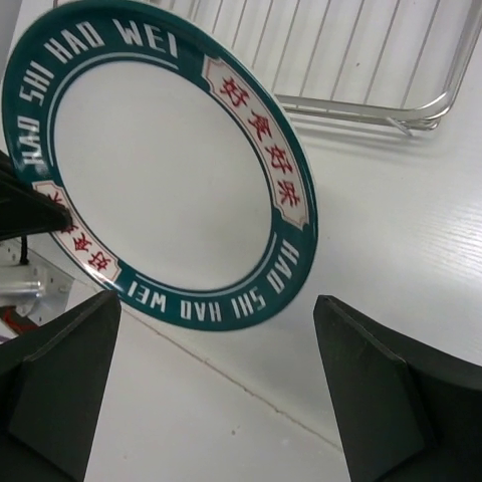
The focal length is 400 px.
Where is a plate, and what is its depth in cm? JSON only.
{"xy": [139, 125], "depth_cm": 19.3}
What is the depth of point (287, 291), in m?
0.194
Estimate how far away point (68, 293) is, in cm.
53.4
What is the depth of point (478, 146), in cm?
30.0
